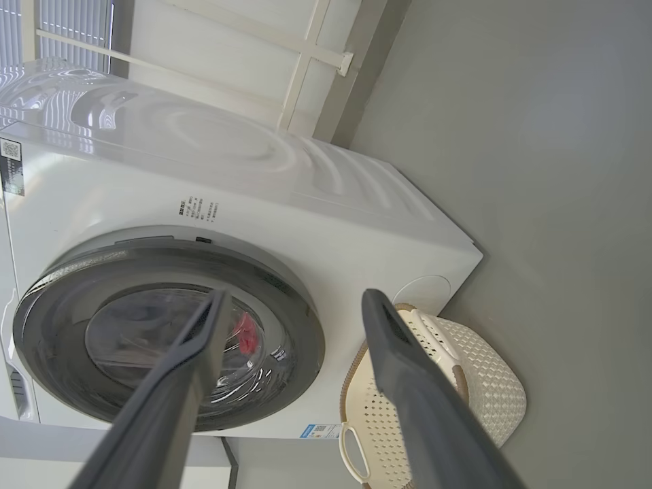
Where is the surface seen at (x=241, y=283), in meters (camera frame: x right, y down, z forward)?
(-0.114, 0.053, 0.436)

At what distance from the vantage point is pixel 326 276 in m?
0.51

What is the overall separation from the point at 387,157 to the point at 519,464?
743mm

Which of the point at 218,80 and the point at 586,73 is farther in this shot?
the point at 218,80

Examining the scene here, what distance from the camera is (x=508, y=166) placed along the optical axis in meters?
0.58

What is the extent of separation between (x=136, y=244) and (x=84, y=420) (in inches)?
18.38

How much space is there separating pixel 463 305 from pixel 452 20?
0.65 meters

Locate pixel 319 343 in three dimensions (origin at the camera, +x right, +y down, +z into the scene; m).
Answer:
(-0.011, 0.154, 0.524)

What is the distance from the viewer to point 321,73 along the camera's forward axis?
3.696 feet

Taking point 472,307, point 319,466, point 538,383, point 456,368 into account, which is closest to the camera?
point 456,368

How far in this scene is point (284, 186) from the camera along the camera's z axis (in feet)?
1.56

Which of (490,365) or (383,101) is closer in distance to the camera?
(490,365)

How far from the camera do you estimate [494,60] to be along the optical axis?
0.65 metres

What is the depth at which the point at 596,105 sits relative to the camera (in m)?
0.47

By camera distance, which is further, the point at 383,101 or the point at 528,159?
the point at 383,101

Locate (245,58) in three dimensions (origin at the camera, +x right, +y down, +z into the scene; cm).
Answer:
(-26.3, -60.9, 105.4)

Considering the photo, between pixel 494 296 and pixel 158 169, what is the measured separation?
53.8 centimetres

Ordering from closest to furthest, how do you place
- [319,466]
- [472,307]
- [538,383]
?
[538,383], [472,307], [319,466]

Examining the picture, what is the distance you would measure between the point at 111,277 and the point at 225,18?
910 millimetres

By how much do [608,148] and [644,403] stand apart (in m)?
0.30

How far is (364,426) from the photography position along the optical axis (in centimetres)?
61.4

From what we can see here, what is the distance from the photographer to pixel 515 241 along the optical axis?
552mm

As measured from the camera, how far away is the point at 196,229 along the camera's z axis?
420mm
